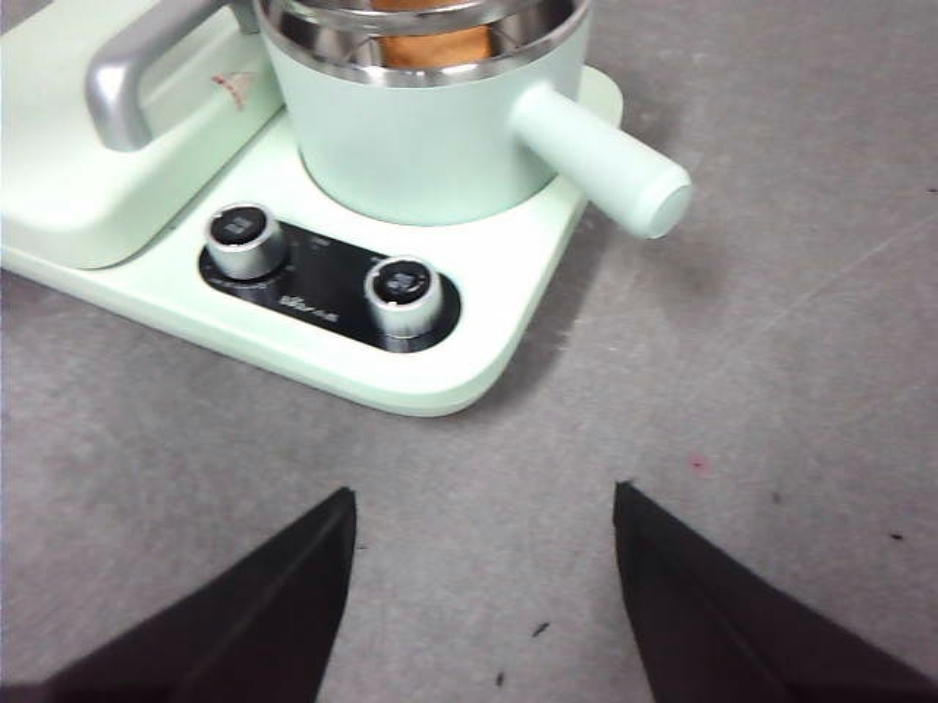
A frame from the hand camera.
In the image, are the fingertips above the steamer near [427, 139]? No
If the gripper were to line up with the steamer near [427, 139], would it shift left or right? Left
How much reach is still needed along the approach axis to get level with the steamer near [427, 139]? 20.1 cm
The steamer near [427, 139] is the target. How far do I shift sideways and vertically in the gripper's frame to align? Left by 2.4 cm / up by 5.3 cm
